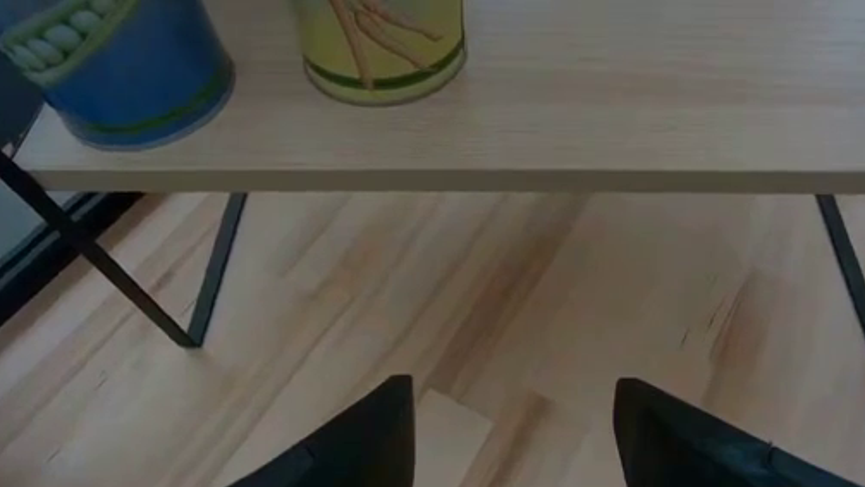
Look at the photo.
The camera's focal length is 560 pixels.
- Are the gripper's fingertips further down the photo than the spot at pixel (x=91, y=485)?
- No.
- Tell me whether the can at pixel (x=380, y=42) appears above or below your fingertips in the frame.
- Above.
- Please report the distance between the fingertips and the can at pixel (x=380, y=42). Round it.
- About 15 centimeters.
